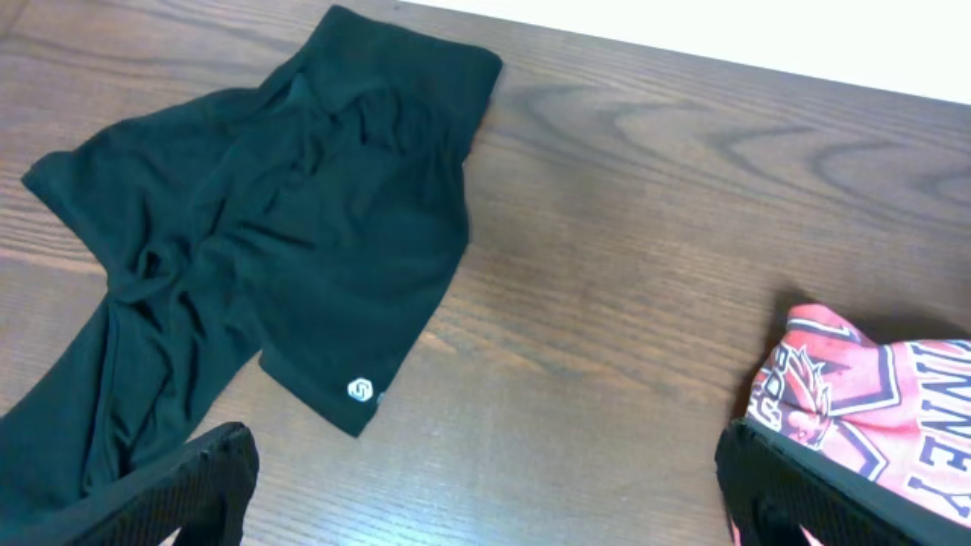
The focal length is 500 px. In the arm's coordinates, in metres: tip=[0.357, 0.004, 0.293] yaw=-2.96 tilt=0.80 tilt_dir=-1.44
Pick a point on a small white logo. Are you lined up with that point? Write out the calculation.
Small white logo: pixel (358, 387)
Where the gripper would land if it went straight down: (467, 448)
Error right in the picture ≈ -0.085 m
Error up in the picture ≈ 0.044 m
Picture right, in the arm's axes = (cos(yaw), sin(yaw)) = (cos(-2.96), sin(-2.96)) = (-0.984, -0.181)
Picture up, in the arm's axes = (-sin(yaw), cos(yaw)) = (0.181, -0.984)
Move = error right · picture right + error up · picture up = -0.085 · (-0.984, -0.181) + 0.044 · (0.181, -0.984) = (0.092, -0.028) m
Goal = tip + move = (0.357, 0.004) + (0.092, -0.028) = (0.449, -0.024) m
Length of the move = √(0.092² + (-0.028)²) = 0.096 m
Lined up (within 0.02 m)? 0.096 ≥ 0.02, so no
